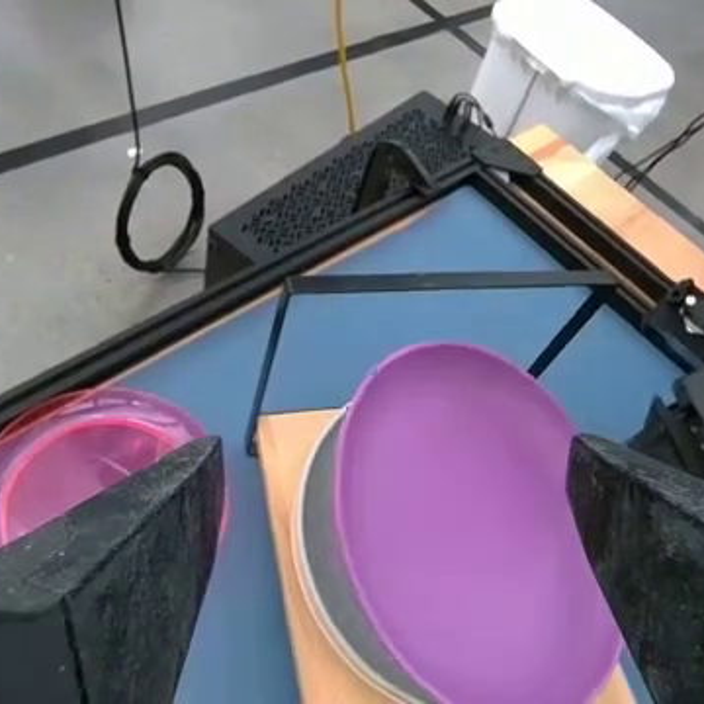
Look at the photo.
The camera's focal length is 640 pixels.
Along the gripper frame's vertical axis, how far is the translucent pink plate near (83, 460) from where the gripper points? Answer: 0.153 metres down
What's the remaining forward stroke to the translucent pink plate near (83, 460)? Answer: roughly 0.275 metres
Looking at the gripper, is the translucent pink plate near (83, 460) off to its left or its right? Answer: left
